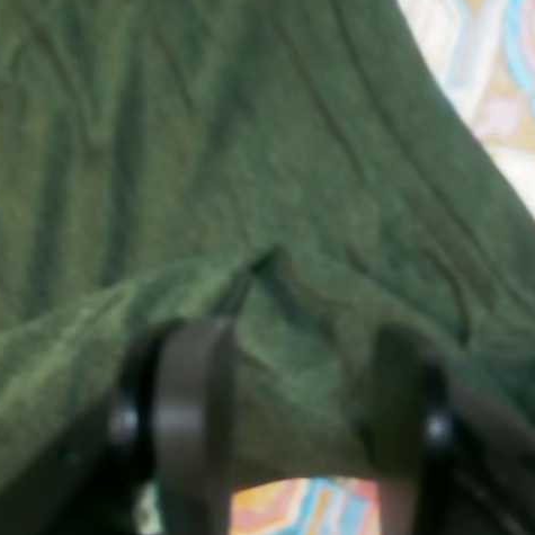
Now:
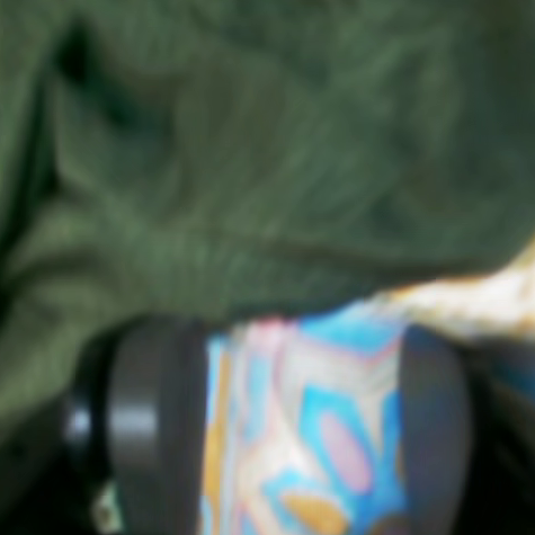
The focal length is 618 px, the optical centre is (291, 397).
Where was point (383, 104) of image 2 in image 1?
[500, 364]
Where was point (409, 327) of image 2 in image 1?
hidden
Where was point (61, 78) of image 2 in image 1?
[247, 271]
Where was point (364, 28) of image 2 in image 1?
[491, 311]
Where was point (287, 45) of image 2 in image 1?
[434, 305]
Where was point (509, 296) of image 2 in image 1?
out of view
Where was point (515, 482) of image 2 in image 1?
on the gripper
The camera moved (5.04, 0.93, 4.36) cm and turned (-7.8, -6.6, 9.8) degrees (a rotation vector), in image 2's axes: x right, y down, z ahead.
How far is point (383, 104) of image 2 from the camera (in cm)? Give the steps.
In image 1: (500, 364)
Lens distortion: small
Without the rotation = (500, 364) rotated by (7.8, 6.6, -9.8) degrees = (571, 231)
Parallax in x = 571 - 383 = 188 px
Pixels from centre = 571 - 291 = 280 px
Depth = (focal length * move right - pixels from centre * move ahead) / parallax = (618 * 5.04 - 280 * 4.36) / 188 = (3114.72 - 1220.8) / 188 = 1893.92 / 188 = 10.1 cm
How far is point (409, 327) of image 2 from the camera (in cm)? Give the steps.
In image 1: hidden, so can't triangulate
Depth ≈ 10.6 cm
